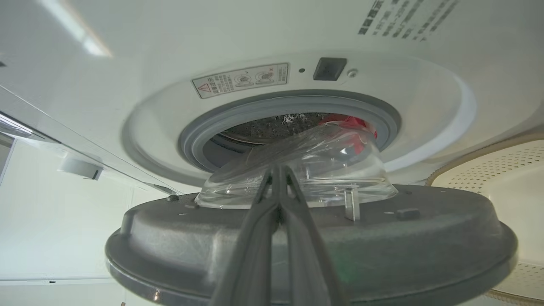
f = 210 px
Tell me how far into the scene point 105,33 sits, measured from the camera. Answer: roughly 116mm
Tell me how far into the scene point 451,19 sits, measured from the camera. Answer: roughly 115mm
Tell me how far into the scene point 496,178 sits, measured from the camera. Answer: roughly 358mm
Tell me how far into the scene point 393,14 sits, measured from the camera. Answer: roughly 117mm
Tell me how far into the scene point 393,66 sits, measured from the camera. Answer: roughly 167mm
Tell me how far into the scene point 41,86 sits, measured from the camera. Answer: roughly 147mm
